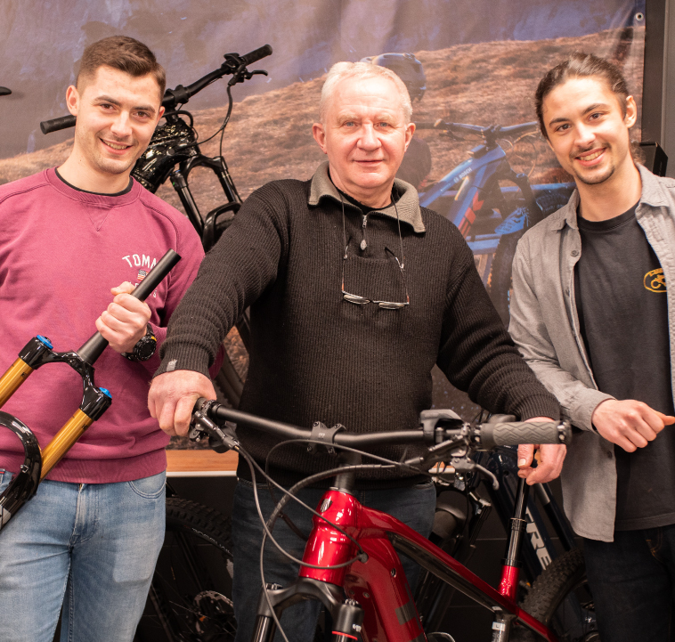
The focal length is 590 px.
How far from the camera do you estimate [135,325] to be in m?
1.32

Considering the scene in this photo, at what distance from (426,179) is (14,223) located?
1.79 m

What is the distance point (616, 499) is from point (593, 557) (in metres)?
0.20

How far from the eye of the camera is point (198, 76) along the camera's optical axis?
265 centimetres

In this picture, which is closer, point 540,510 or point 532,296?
point 532,296

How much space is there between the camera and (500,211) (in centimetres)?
269

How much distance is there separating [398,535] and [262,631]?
40 cm

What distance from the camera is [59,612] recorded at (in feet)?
4.57

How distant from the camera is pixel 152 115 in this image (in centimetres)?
160

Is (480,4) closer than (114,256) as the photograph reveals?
No

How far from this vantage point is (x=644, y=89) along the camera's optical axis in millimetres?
2637

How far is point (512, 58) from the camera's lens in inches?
106

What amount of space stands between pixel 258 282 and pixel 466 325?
59cm

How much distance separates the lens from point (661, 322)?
1.53 meters

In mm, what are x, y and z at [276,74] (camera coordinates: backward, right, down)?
(-2656, -275, -1112)

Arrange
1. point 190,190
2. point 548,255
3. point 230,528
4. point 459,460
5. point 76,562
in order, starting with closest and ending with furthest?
point 459,460, point 76,562, point 548,255, point 230,528, point 190,190

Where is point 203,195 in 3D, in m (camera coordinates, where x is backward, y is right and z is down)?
(-2.66, -0.61, -0.57)

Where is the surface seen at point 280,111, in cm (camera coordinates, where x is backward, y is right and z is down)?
(-266, -26, -95)

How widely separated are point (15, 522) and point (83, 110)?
1022 millimetres

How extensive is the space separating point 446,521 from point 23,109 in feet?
8.15

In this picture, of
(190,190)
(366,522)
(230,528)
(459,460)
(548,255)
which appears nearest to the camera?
(459,460)

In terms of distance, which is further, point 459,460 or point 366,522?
point 366,522

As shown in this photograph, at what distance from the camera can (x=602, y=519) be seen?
1556mm
